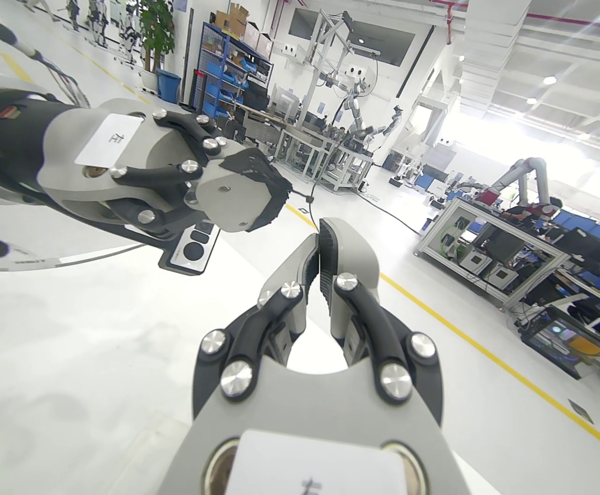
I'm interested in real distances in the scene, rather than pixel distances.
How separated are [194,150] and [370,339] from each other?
5.81 inches

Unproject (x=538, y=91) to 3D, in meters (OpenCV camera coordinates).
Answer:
(4.737, -3.020, 4.459)

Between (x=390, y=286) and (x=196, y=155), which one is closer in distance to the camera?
(x=196, y=155)

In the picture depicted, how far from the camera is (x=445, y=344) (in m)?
1.68

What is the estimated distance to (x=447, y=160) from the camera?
577.0 cm

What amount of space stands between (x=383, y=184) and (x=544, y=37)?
381.6 centimetres

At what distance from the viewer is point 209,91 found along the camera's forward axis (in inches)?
165.06

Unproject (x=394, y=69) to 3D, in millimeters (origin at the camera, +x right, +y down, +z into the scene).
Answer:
(1973, -4182, 5357)

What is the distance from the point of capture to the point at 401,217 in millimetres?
4342

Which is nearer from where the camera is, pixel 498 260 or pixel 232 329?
pixel 232 329

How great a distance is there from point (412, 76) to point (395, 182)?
265.6cm

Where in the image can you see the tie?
(309, 201)

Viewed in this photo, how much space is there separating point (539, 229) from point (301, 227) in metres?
2.88

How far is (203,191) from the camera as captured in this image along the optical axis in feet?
0.35

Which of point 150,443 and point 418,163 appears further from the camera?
point 418,163

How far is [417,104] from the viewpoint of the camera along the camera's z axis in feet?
18.42

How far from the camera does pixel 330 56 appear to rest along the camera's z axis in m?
4.11

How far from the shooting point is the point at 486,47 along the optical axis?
3.92 m
